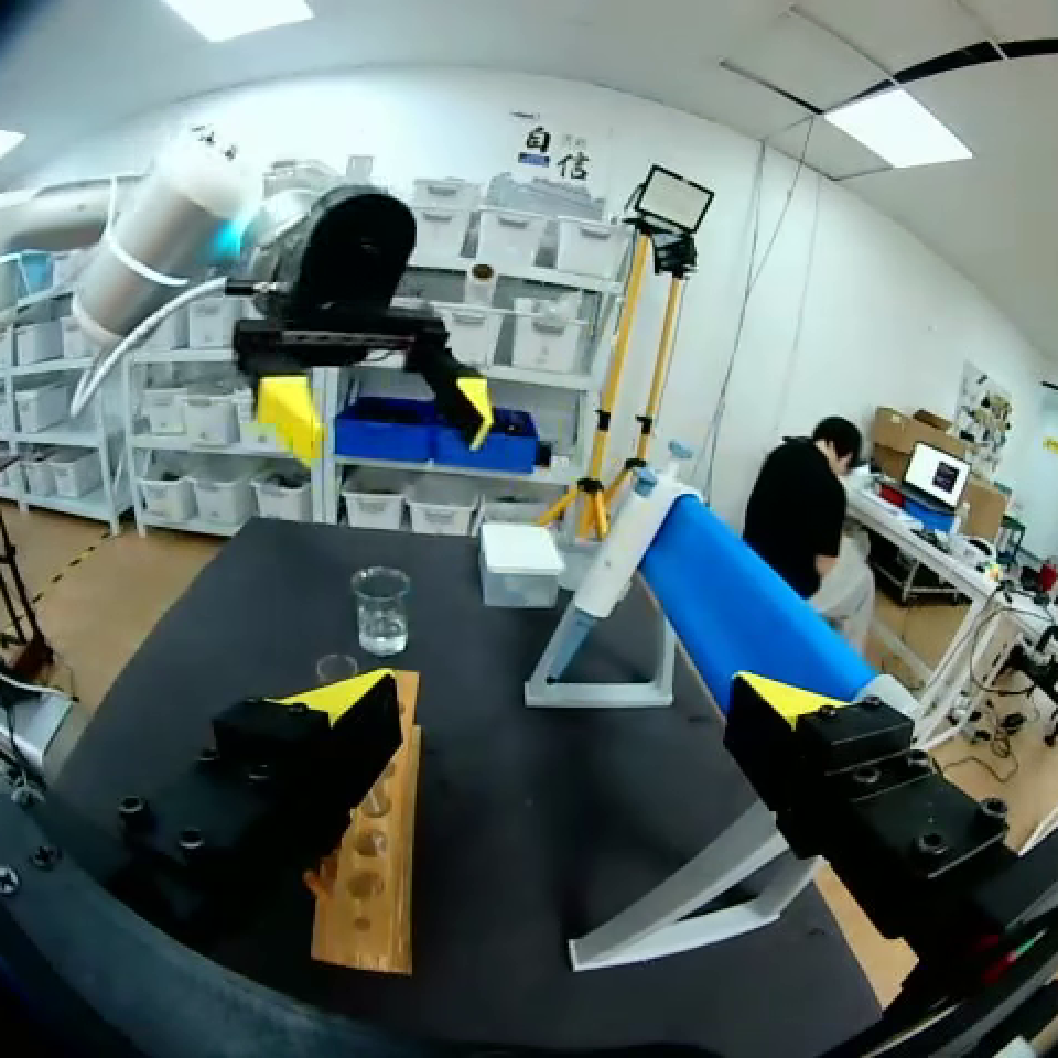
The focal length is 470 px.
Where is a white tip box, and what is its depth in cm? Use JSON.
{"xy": [521, 563], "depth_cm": 61.7}
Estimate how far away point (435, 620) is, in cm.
57.0
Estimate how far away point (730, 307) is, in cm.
232.2
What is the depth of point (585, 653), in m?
0.561
